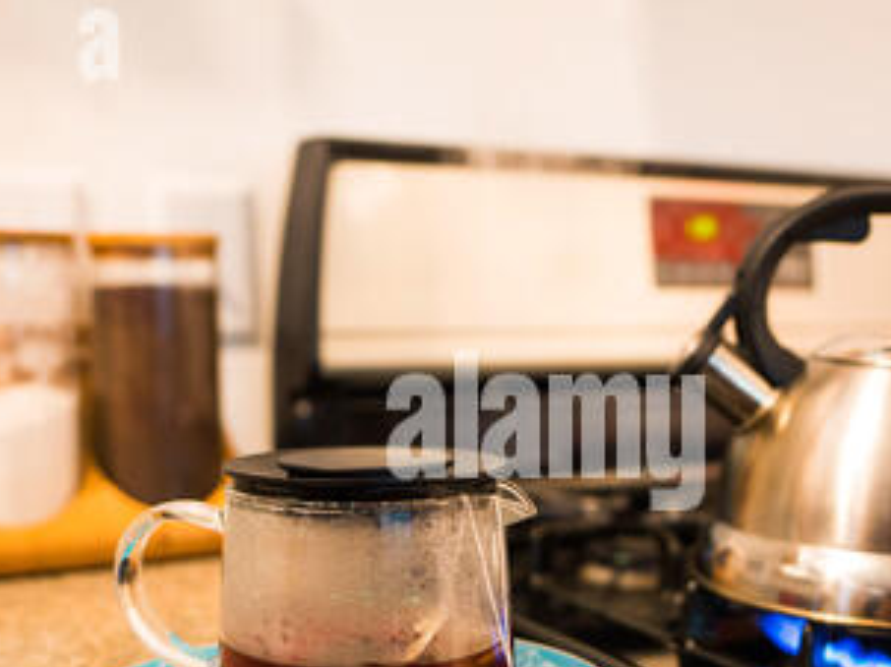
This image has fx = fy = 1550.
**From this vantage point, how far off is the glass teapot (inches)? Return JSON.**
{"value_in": 21.1}

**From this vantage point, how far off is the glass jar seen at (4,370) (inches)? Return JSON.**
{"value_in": 33.1}

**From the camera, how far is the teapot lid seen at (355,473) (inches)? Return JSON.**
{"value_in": 20.9}

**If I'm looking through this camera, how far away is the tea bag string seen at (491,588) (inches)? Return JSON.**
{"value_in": 22.1}

